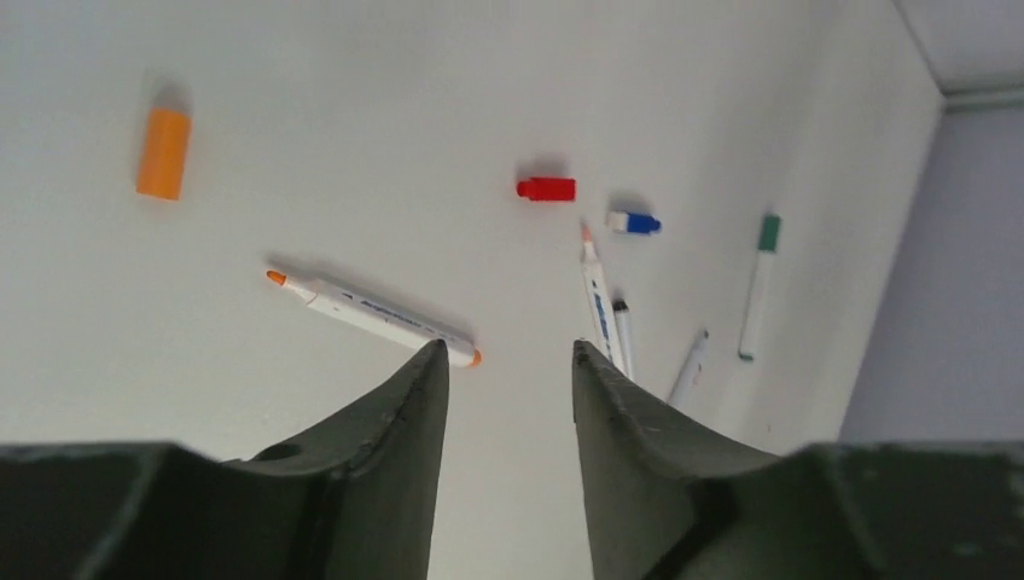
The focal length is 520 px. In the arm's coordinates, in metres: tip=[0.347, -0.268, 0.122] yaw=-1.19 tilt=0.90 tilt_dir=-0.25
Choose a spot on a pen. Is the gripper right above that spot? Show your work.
Pen: at (353, 308)
Going straight down, the gripper lands at: (363, 293)
Offset right in the picture ≈ -0.005 m
Offset up in the picture ≈ -0.005 m
Picture right, in the arm's axes = (cos(yaw), sin(yaw)) = (cos(-1.19), sin(-1.19)) = (0.372, -0.928)
Picture up, in the arm's axes = (-sin(yaw), cos(yaw)) = (0.928, 0.372)
Move = offset right · picture right + offset up · picture up = -0.005 · (0.372, -0.928) + (-0.005) · (0.928, 0.372) = (-0.007, 0.003) m
Goal = tip + move = (0.347, -0.268) + (-0.007, 0.003) = (0.340, -0.265) m
Length of the move = √((-0.007)² + 0.003²) = 0.008 m
Lined up (within 0.02 m)? 0.008 < 0.02, so yes
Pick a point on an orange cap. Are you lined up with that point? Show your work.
Orange cap: at (161, 166)
Going straight down, the gripper lands at: (363, 293)
Offset right in the picture ≈ -0.071 m
Offset up in the picture ≈ 0.056 m
Picture right, in the arm's axes = (cos(yaw), sin(yaw)) = (cos(-1.19), sin(-1.19)) = (0.372, -0.928)
Picture up, in the arm's axes = (-sin(yaw), cos(yaw)) = (0.928, 0.372)
Move = offset right · picture right + offset up · picture up = -0.071 · (0.372, -0.928) + 0.056 · (0.928, 0.372) = (0.026, 0.087) m
Goal = tip + move = (0.347, -0.268) + (0.026, 0.087) = (0.373, -0.181) m
Length of the move = √(0.026² + 0.087²) = 0.091 m
Lined up (within 0.02 m)? 0.091 ≥ 0.02, so no
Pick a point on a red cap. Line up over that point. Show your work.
Red cap: at (542, 187)
Going straight down, the gripper lands at: (363, 293)
Offset right in the picture ≈ 0.095 m
Offset up in the picture ≈ 0.047 m
Picture right, in the arm's axes = (cos(yaw), sin(yaw)) = (cos(-1.19), sin(-1.19)) = (0.372, -0.928)
Picture up, in the arm's axes = (-sin(yaw), cos(yaw)) = (0.928, 0.372)
Move = offset right · picture right + offset up · picture up = 0.095 · (0.372, -0.928) + 0.047 · (0.928, 0.372) = (0.079, -0.071) m
Goal = tip + move = (0.347, -0.268) + (0.079, -0.071) = (0.426, -0.339) m
Length of the move = √(0.079² + (-0.071)²) = 0.106 m
Lined up already (within 0.02 m)? 0.106 ≥ 0.02, so no
